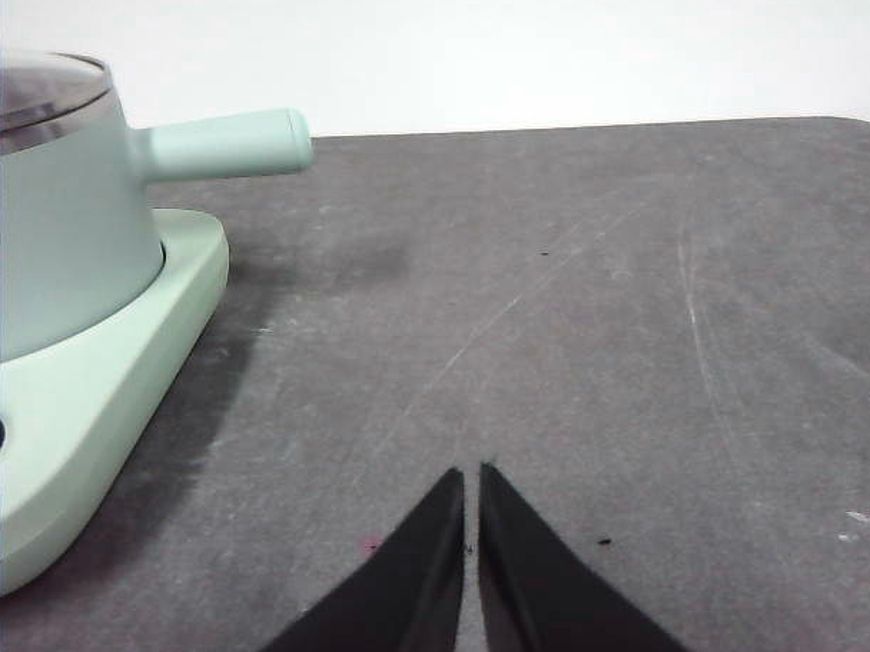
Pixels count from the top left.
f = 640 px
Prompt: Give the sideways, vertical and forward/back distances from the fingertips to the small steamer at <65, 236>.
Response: 0.166 metres to the left, 0.013 metres up, 0.159 metres forward.

